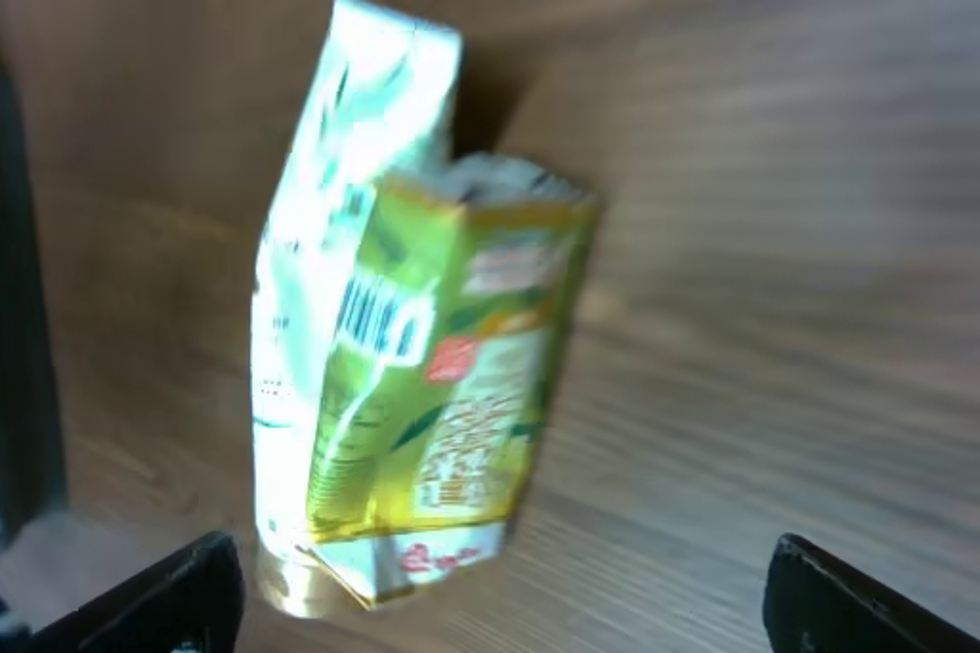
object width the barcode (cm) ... 2.6
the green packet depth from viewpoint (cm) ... 16.8
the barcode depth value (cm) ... 16.7
